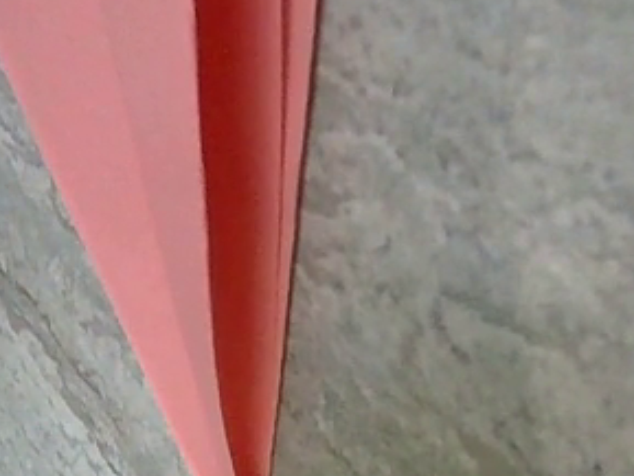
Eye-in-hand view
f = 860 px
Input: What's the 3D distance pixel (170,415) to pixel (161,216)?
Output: Estimated: 0.025 meters.
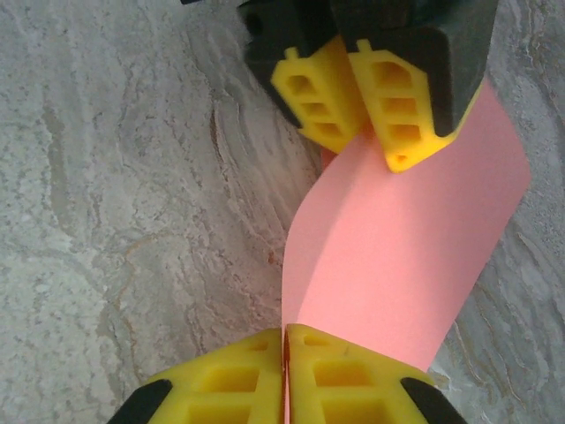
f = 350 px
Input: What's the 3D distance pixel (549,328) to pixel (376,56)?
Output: Estimated: 0.185 meters.
